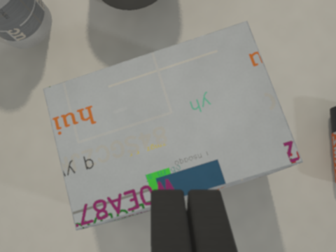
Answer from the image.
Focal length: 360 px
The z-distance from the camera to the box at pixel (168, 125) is 17.4 cm.
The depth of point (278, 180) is 25.4 cm.
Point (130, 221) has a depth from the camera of 25.7 cm.
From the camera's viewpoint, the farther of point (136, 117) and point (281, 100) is point (281, 100).
